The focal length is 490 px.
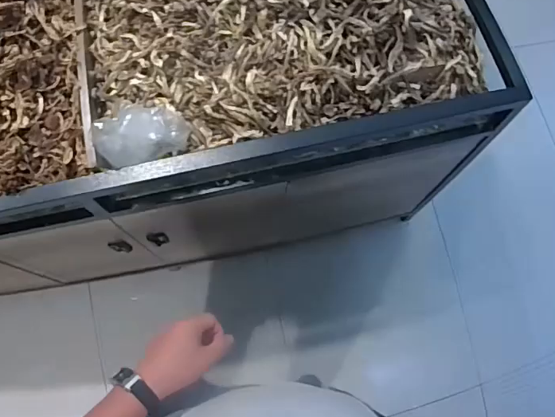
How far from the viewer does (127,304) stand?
1.543 m

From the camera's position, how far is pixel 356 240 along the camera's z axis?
65.08 inches

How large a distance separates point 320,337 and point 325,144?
2.763 feet

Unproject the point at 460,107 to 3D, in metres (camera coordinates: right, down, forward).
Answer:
(0.340, -0.180, 0.848)

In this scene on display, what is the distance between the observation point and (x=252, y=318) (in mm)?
1515

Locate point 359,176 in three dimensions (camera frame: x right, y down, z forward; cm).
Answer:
(17.2, -6.6, 101.7)

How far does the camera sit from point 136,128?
2.329 feet

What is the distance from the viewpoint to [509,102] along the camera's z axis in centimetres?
83.5

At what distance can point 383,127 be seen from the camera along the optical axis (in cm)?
85.1

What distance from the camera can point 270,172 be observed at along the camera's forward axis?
0.867 meters

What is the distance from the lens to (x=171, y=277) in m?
1.566

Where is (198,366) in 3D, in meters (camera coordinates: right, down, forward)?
(-0.089, 0.185, 0.543)

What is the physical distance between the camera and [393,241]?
5.404 feet
